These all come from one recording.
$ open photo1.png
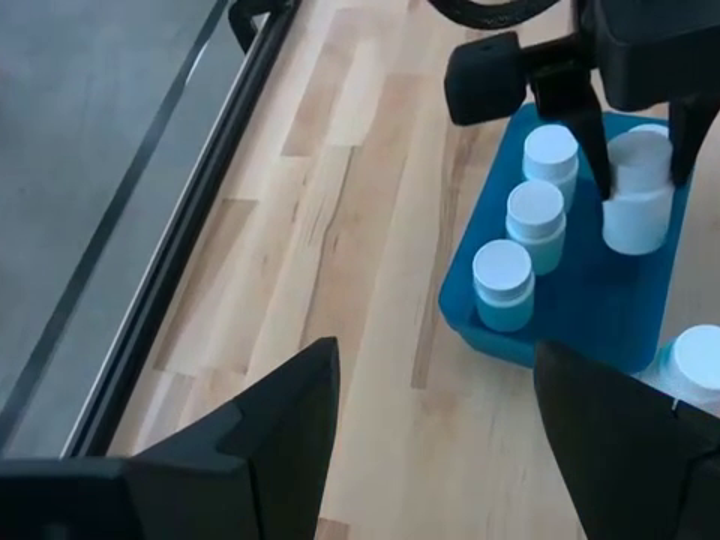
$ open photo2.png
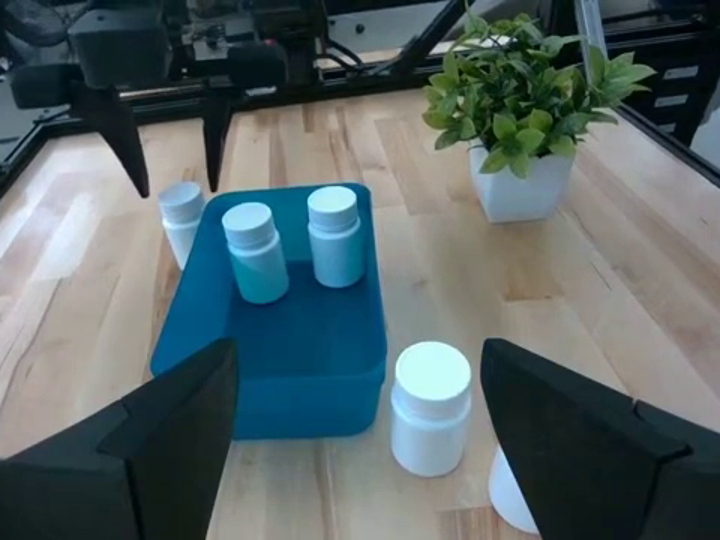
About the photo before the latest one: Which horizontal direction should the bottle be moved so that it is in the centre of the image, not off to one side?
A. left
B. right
A. left

